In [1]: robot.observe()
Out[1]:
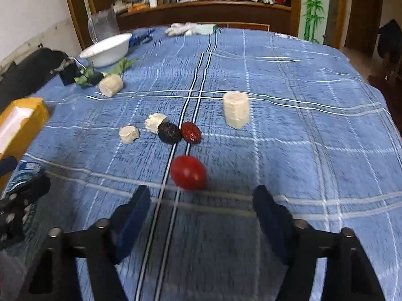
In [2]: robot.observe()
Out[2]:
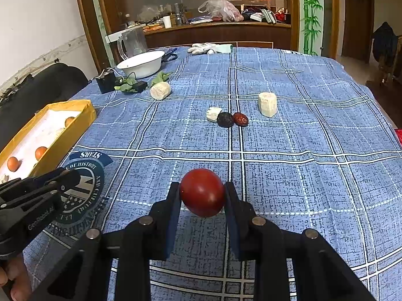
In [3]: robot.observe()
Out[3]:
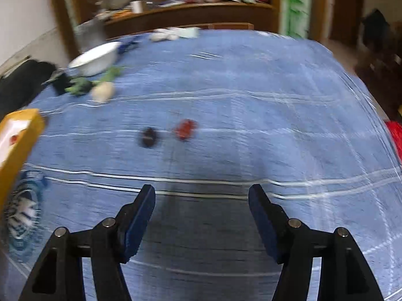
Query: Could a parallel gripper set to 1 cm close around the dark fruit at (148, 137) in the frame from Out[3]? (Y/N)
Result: N
